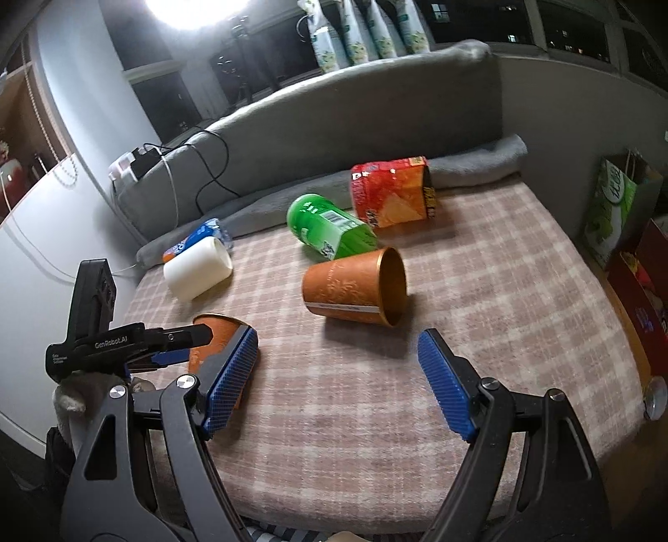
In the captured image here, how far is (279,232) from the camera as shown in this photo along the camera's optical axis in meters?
0.420

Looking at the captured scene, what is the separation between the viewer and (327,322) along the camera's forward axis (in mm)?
267

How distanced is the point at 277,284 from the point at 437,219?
8.92 inches

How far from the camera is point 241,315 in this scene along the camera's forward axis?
1.039 feet

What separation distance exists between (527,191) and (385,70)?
10.43 inches

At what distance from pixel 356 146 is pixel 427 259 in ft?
0.712

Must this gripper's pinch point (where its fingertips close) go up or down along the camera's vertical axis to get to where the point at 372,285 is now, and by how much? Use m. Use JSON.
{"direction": "up", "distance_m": 0.020}

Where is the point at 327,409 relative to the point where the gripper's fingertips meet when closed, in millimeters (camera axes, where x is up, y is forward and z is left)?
(-89, 68, 8)

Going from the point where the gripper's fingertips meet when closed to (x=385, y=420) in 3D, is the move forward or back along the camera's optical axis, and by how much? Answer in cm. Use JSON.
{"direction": "forward", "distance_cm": 4.6}

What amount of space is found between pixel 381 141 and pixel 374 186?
136 millimetres

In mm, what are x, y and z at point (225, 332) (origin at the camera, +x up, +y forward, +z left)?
(-66, 227, 106)

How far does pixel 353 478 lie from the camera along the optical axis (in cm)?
14.8

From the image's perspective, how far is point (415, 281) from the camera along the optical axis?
262 millimetres

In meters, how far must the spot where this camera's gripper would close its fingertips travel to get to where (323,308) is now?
0.106

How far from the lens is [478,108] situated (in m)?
0.299

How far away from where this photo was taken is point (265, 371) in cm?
24.5

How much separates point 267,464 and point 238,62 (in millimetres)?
1348

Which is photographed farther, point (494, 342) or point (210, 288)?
point (210, 288)

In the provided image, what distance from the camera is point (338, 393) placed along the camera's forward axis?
0.205 meters

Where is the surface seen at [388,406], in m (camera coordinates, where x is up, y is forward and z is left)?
(-0.116, 0.182, -0.043)

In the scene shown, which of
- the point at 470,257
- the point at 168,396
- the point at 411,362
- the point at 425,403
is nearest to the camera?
the point at 168,396

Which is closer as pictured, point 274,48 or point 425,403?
point 425,403

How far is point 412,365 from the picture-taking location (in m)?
0.201

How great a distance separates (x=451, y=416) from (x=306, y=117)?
1.300ft

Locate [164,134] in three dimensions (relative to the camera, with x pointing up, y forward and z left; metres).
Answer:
(0.505, 0.745, 0.666)

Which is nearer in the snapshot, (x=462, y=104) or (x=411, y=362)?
(x=411, y=362)

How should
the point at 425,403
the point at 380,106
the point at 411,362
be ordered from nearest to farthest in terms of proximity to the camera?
1. the point at 425,403
2. the point at 411,362
3. the point at 380,106
